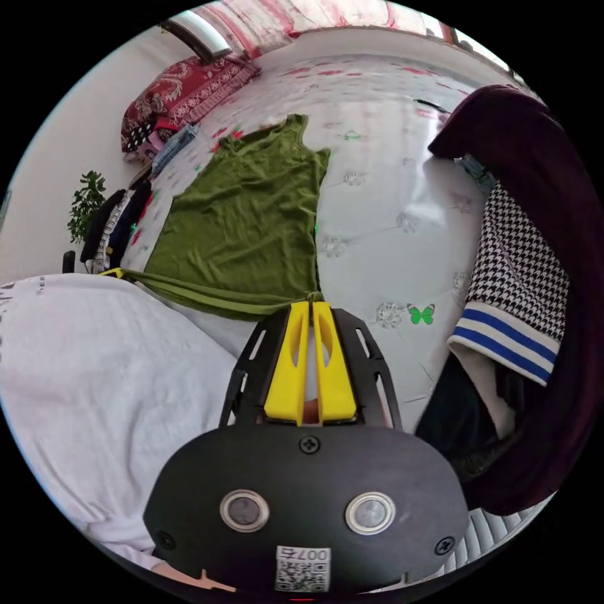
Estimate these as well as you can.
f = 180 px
Tell me the distance between the camera and the surface at (203, 250). 442 millimeters.
Tell me the distance between the camera and the surface at (343, 196). 334 millimeters.
Tell me the distance between the camera and the surface at (329, 237). 330 millimeters.
Tell me the distance between the camera and the surface at (323, 444). 45 millimeters.
Tell me the distance between the camera and the surface at (258, 167). 433 millimeters.
Tell me the distance between the camera and the surface at (184, 253). 472 millimeters.
From where this photo was taken, how far away is the surface at (304, 155)? 387 millimeters.
Find the distance between the surface at (203, 250) and the surface at (323, 444). 527 millimeters.
